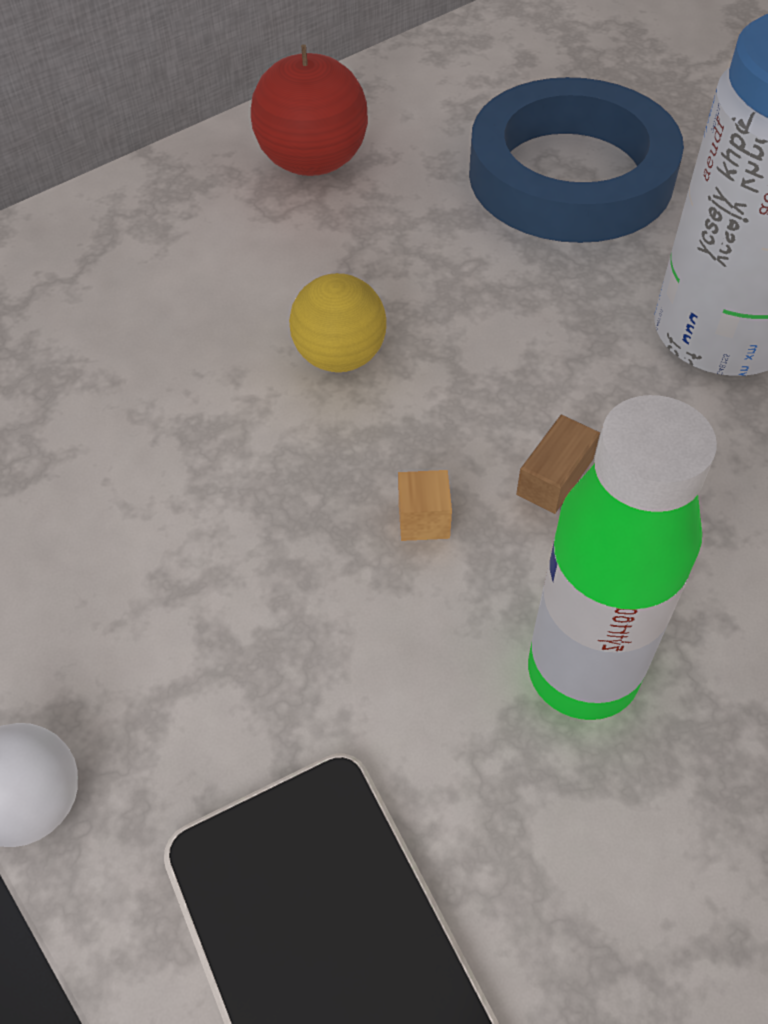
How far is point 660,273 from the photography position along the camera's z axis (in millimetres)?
503

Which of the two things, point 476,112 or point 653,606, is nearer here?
point 653,606

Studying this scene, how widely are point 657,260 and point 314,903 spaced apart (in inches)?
13.86

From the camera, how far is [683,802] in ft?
1.144

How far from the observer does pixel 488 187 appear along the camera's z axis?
1.713 feet

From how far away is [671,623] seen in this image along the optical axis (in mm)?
389

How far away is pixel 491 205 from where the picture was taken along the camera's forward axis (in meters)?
0.528

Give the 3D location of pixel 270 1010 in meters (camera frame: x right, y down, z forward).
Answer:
(-0.034, 0.151, 0.305)

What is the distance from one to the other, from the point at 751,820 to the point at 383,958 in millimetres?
134

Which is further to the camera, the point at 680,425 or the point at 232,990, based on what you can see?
the point at 232,990

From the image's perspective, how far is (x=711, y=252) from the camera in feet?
1.353

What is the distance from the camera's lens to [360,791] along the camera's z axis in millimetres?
344

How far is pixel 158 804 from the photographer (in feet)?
1.152

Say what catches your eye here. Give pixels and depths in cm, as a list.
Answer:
- ball (337, 322): 43.4 cm

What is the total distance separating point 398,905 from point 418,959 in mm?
17

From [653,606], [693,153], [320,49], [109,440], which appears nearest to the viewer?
[653,606]

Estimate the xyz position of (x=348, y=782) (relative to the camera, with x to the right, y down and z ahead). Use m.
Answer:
(-0.012, 0.093, 0.346)

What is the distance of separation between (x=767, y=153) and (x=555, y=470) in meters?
0.140
